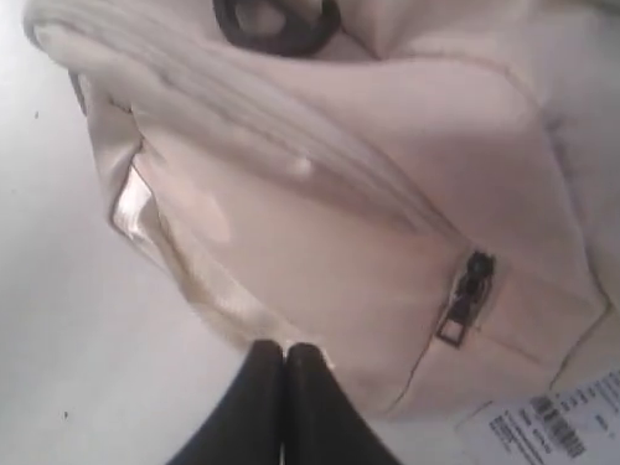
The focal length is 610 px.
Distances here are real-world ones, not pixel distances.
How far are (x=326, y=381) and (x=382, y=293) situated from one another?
0.17 meters

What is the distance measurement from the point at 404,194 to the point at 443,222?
0.047 ft

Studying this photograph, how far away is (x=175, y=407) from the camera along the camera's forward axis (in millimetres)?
353

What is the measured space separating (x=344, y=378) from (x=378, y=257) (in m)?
0.07

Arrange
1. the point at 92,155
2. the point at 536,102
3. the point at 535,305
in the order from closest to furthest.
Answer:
the point at 536,102 → the point at 535,305 → the point at 92,155

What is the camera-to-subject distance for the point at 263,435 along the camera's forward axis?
0.08 meters

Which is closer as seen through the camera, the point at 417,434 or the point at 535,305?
the point at 535,305

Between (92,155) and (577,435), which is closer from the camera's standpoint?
(577,435)

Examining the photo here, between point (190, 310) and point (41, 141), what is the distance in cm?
18.1

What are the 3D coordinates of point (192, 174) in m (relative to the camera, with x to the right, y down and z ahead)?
(-0.063, -0.031, 0.325)

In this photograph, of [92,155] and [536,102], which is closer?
[536,102]

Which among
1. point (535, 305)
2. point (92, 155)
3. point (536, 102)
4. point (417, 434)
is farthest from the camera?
point (92, 155)

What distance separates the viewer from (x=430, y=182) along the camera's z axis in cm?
17.2

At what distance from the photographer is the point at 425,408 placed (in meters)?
0.31

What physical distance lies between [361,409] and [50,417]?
0.20 m

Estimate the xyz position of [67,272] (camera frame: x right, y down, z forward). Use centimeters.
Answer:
(-16.0, 2.6, 40.0)

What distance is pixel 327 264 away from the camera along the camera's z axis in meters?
0.28

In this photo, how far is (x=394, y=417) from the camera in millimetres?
315

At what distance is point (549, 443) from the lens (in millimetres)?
297

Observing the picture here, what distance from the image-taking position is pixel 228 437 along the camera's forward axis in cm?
8.2

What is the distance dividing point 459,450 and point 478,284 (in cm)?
10.0

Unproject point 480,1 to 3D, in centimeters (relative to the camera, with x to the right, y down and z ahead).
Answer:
(5.0, -6.7, 18.1)

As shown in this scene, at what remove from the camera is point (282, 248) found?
29.3 cm
